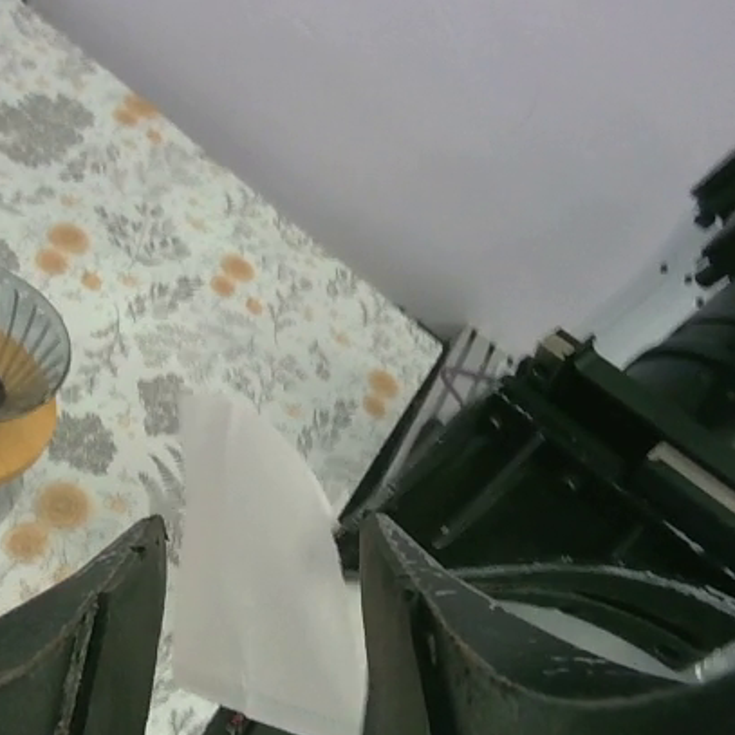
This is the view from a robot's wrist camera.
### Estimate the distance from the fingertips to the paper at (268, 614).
About 8.0 cm.

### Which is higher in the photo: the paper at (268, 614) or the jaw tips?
The jaw tips.

